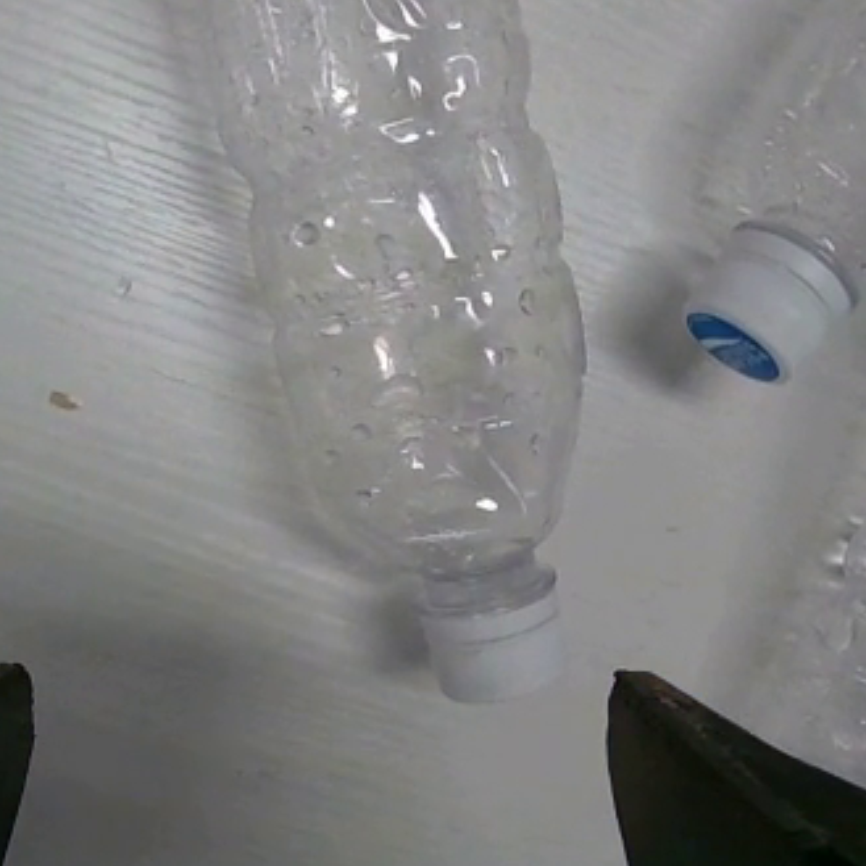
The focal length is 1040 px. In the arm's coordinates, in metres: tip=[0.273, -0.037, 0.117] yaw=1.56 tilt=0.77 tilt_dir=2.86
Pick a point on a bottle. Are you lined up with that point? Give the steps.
Bottle: pixel (375, 53)
Where the gripper would land if lowered vertically: (222, 578)
Offset right in the image ≈ 0.022 m
Offset up in the image ≈ 0.103 m
Image right, in the arm's axes = (cos(yaw), sin(yaw)) = (cos(1.56), sin(1.56)) = (0.011, 1.000)
Image up, in the arm's axes = (-sin(yaw), cos(yaw)) = (-1.000, 0.011)
Move = offset right × image right + offset up × image up = 0.022 × (0.011, 1.000) + 0.103 × (-1.000, 0.011) = (-0.103, 0.023) m
Target = tip + move = (0.273, -0.037) + (-0.103, 0.023) = (0.170, -0.014) m
Distance to move = √((-0.103)² + 0.023²) = 0.106 m
Lined up (within 0.02 m)? 0.106 ≥ 0.02, so no
